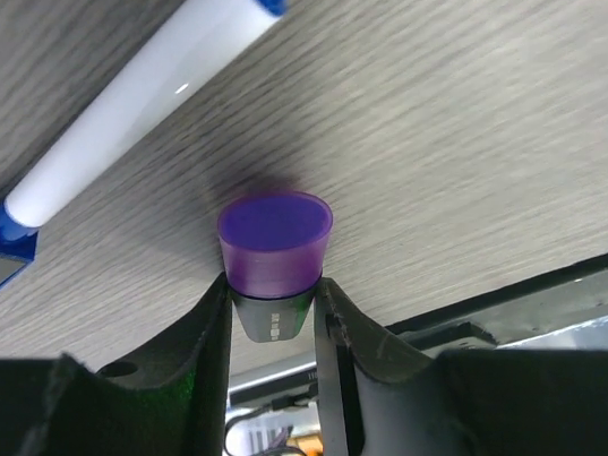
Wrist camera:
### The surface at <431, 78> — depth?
8.6 cm.

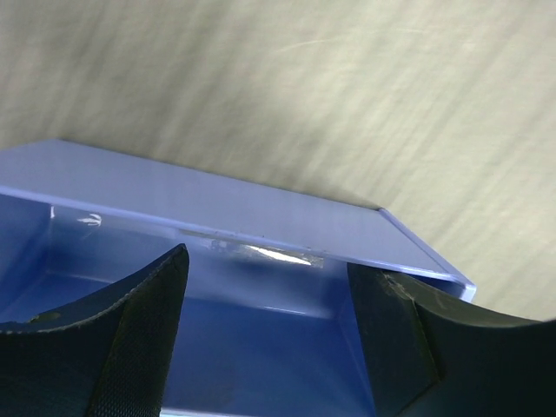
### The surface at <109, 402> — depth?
7.6 cm.

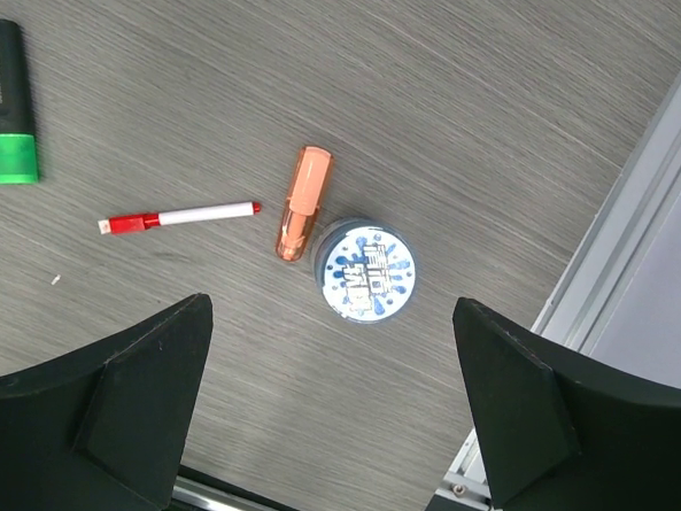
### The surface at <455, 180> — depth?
35.2 cm.

